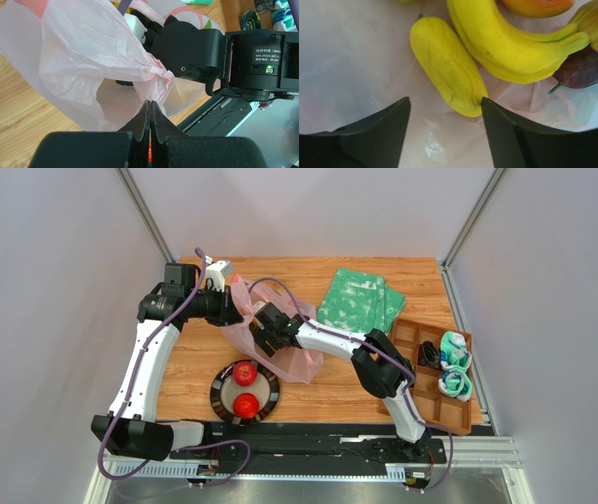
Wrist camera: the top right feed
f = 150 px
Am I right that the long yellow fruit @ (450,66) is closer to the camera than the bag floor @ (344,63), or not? yes
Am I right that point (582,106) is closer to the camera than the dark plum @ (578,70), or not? no
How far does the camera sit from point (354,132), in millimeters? Roughly 65 mm from the viewpoint.
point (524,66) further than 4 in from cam yes
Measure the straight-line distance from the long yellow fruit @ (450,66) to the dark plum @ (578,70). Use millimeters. It's about 139 mm.
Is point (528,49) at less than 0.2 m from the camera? yes
